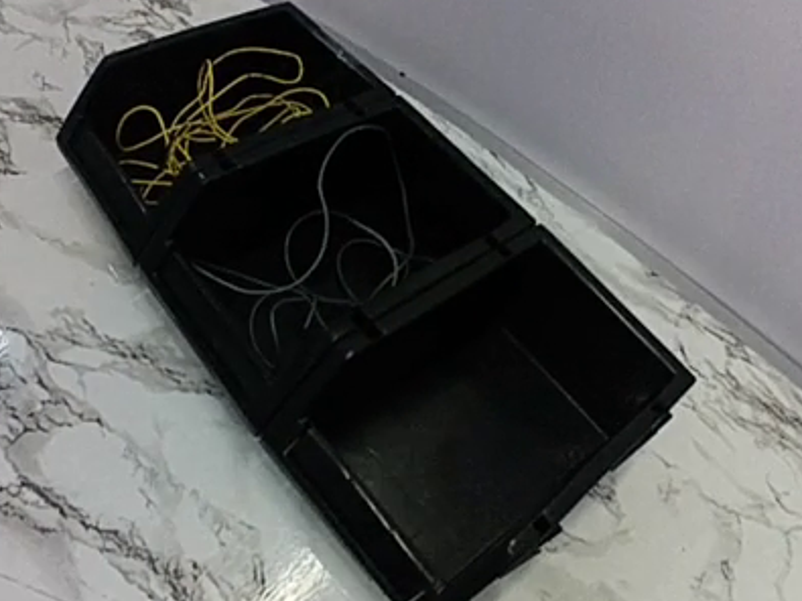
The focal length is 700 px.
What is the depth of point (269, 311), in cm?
39.4
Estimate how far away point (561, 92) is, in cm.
50.1
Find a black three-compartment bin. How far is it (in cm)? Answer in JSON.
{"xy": [269, 234], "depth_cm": 41.6}
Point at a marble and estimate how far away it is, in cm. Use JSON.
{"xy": [39, 593], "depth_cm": 27.7}
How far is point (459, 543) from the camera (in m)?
0.340
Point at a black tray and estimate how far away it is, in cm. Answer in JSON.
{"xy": [457, 421], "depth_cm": 38.1}
